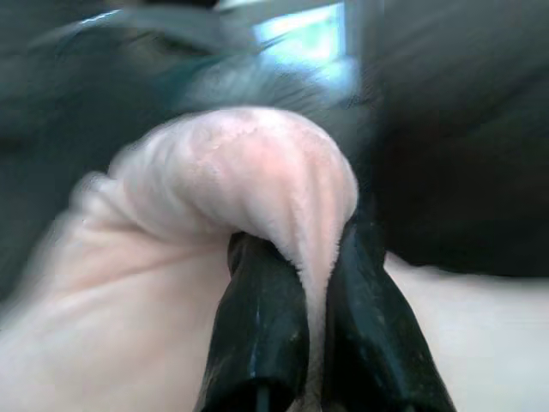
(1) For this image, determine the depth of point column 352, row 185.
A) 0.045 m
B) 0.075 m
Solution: B) 0.075 m
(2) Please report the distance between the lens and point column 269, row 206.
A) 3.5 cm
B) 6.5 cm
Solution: B) 6.5 cm
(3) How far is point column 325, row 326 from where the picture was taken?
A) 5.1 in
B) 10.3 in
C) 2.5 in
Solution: C) 2.5 in
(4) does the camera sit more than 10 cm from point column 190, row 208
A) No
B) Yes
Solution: A) No
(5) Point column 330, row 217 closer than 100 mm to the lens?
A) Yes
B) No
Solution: A) Yes
